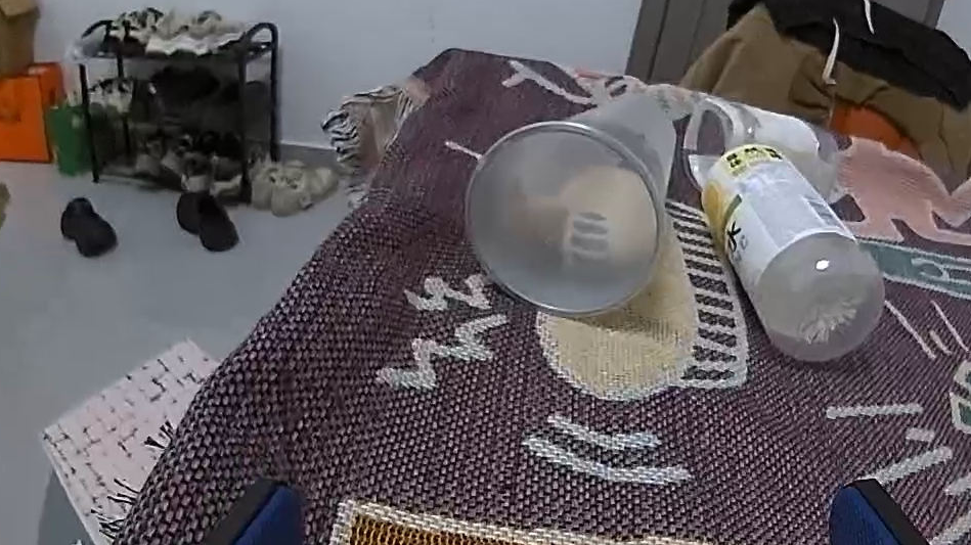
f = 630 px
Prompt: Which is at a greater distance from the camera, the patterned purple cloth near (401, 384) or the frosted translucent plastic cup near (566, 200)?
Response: The frosted translucent plastic cup

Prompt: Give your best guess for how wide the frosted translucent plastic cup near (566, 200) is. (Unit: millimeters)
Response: 89 mm

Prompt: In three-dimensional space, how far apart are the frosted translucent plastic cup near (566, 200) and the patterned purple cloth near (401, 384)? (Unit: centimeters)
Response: 10.1 cm

